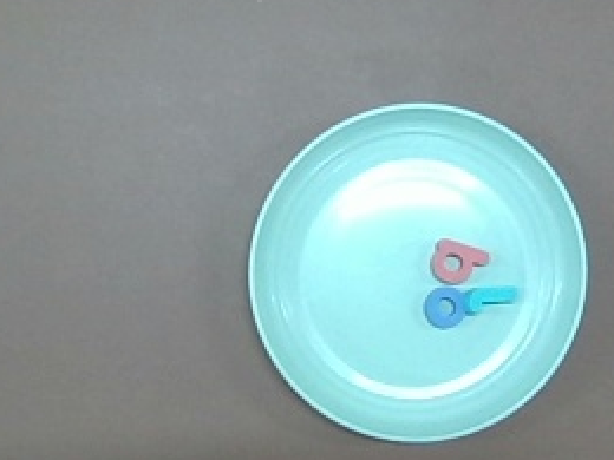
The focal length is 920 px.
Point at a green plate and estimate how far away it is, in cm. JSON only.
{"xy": [343, 326], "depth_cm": 55.4}
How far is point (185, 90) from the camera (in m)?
0.55
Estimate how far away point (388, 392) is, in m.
0.56
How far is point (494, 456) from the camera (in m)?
0.57
